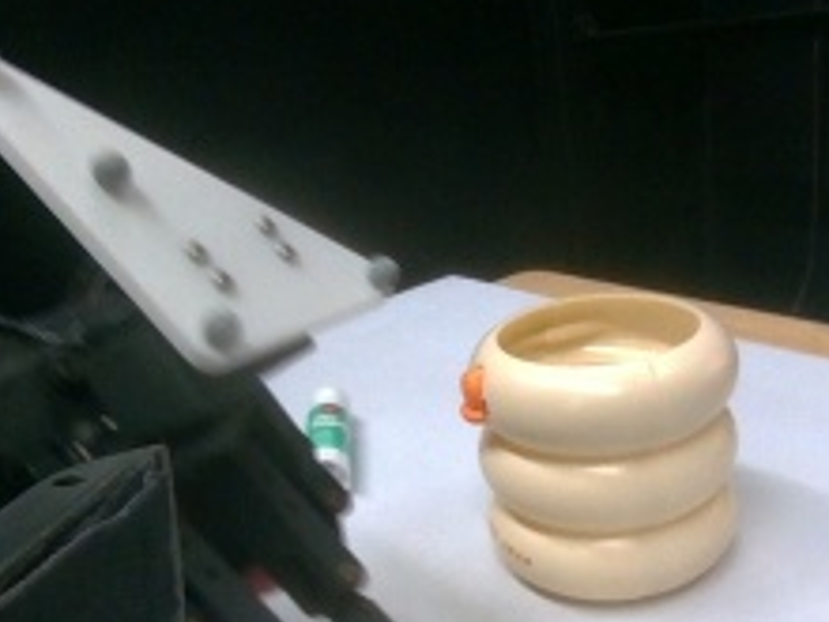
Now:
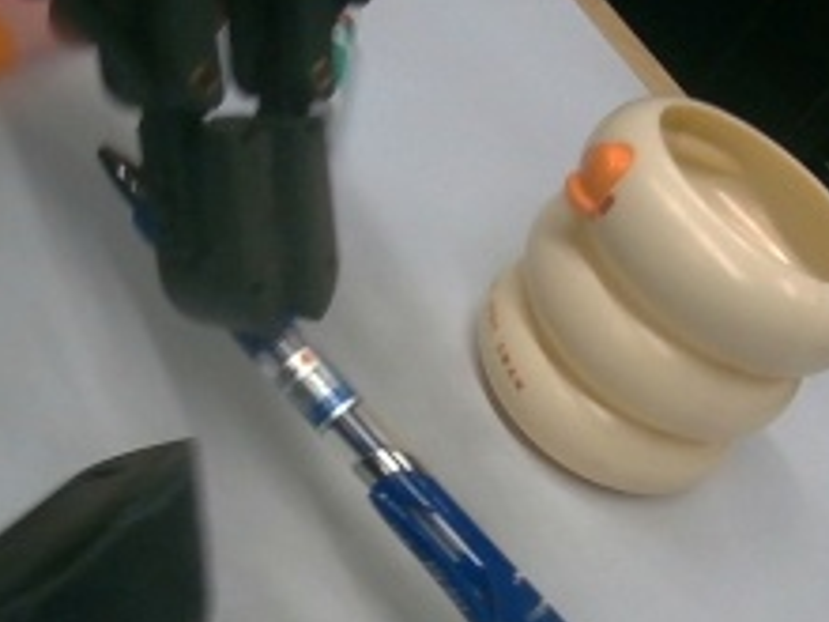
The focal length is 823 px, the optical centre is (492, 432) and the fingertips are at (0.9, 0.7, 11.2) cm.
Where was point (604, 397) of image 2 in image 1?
[603, 531]
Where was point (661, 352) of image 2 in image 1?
[611, 473]
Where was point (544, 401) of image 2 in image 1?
[555, 562]
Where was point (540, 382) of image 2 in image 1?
[544, 550]
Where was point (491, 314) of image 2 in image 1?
[493, 528]
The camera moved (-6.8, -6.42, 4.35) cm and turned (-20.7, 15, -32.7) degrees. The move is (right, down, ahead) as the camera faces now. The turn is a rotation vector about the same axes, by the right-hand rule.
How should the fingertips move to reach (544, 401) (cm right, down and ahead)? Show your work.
Match in image 1: (555, 562)
Lens distortion: small
Corrected for the turn = (555, 562) rotated by (20.7, -15, 32.7) degrees = (349, 227)
Parallax in x = 349 − 544 = -195 px
Pixels from centre = 349 − 492 = -143 px
Depth = (focal length × move right − pixels from centre × move ahead) ÷ parallax = (823 × (-6.8) − (-143) × 4.35) ÷ (-195) = (-5596.4 − (-622.05)) ÷ (-195) = -4974.35 ÷ (-195) = 25.5 cm
Right of the camera = (x − centre x) × depth ÷ focal length = (544 − 492) × 25.5 ÷ 823 = 1.6 cm
Down from the camera = (y − centre y) × depth ÷ focal length = (401 − 432) × 25.5 ÷ 823 = -1.0 cm
Offset = (right, down, depth) − fingertips = (1.6, -1.0, 25.5) − (0.9, 0.7, 11.2) = (0.7, -1.7, 14.3) cm
Between the fingers? no
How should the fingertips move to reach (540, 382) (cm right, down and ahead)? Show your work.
Match in image 1: (544, 550)
Lens distortion: small
Corrected for the turn = (544, 550) rotated by (20.7, -15, 32.7) degrees = (346, 210)
Parallax in x = 346 − 540 = -194 px
Pixels from centre = 346 − 492 = -146 px
Depth = (focal length × move right − pixels from centre × move ahead) ÷ parallax = (823 × (-6.8) − (-146) × 4.35) ÷ (-194) = (-5596.4 − (-635.1)) ÷ (-194) = -4961.3 ÷ (-194) = 25.6 cm
Right of the camera = (x − centre x) × depth ÷ focal length = (540 − 492) × 25.6 ÷ 823 = 1.5 cm
Down from the camera = (y − centre y) × depth ÷ focal length = (382 − 432) × 25.6 ÷ 823 = -1.6 cm
Offset = (right, down, depth) − fingertips = (1.5, -1.6, 25.6) − (0.9, 0.7, 11.2) = (0.6, -2.3, 14.4) cm
Between the fingers? no
